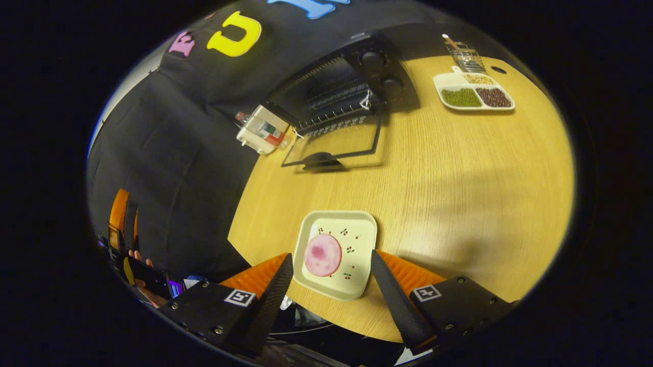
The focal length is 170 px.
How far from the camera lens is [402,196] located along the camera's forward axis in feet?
0.718

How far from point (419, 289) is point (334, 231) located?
0.687 ft

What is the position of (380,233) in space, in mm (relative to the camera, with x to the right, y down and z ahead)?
(75, 75, 216)

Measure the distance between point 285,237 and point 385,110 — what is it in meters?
0.403

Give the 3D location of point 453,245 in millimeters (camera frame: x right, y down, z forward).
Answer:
(150, 79, 140)

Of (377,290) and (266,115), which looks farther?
(266,115)

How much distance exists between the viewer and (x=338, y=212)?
26.4cm

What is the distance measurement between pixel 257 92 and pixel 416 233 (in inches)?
37.30

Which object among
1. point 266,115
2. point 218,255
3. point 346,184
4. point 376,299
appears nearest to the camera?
point 376,299

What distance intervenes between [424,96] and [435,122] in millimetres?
101

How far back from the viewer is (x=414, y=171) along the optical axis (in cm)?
22.2

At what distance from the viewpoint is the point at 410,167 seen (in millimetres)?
228

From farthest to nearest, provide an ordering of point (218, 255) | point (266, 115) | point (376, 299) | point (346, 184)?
1. point (218, 255)
2. point (266, 115)
3. point (346, 184)
4. point (376, 299)

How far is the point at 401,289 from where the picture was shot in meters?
0.077

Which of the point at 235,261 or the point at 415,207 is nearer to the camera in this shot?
the point at 415,207

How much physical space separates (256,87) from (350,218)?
33.77 inches

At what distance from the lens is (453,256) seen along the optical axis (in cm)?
13.4

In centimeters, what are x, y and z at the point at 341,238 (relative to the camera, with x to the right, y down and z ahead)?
(2.2, 9.6, 25.6)

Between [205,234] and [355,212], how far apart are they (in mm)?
940

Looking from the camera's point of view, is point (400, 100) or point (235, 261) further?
point (235, 261)

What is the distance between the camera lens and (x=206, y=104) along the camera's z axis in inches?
26.29

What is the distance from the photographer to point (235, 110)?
77.7cm

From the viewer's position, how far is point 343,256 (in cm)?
23.8
